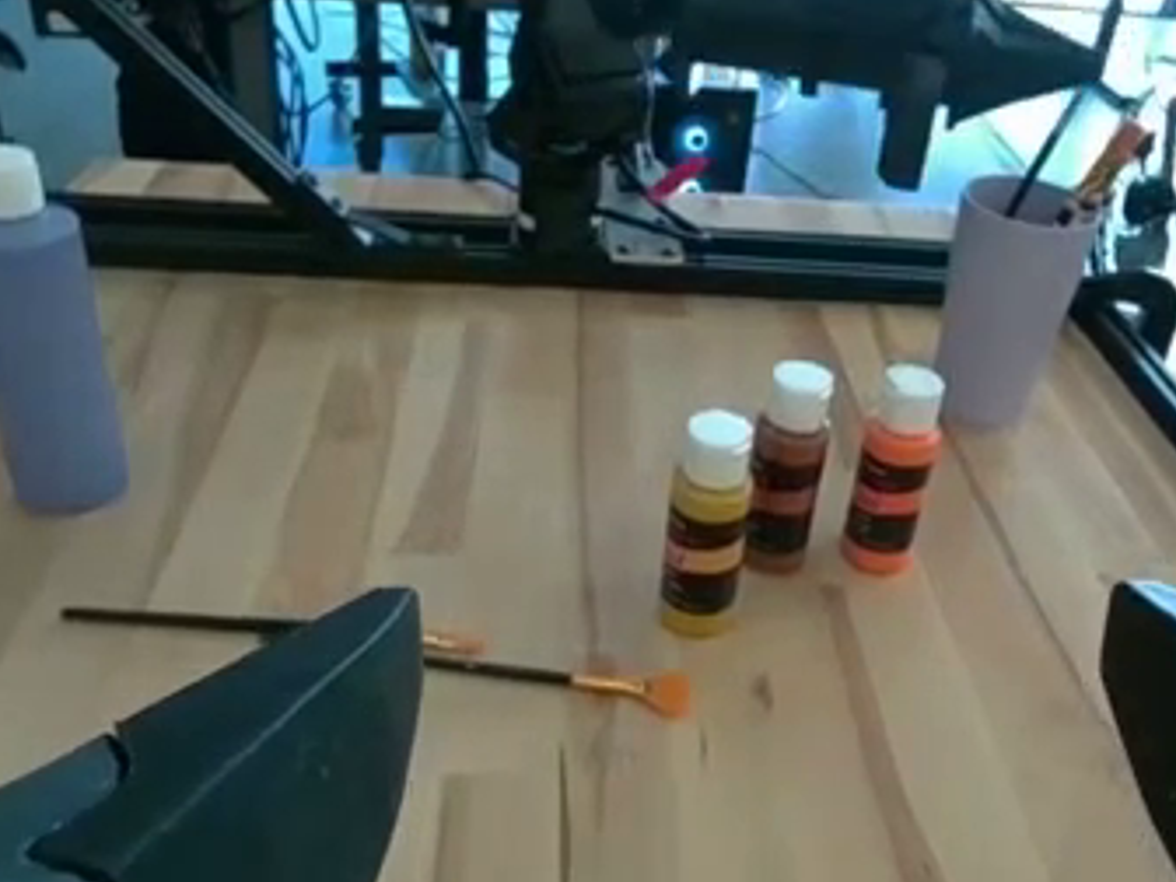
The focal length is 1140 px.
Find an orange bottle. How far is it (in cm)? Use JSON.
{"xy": [904, 428], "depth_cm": 50.4}
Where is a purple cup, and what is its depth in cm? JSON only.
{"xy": [1020, 253], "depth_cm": 60.5}
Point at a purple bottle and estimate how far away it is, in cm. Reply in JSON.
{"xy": [15, 236], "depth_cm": 45.4}
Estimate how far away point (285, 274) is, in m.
0.746
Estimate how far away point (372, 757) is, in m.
0.091
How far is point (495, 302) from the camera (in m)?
0.741
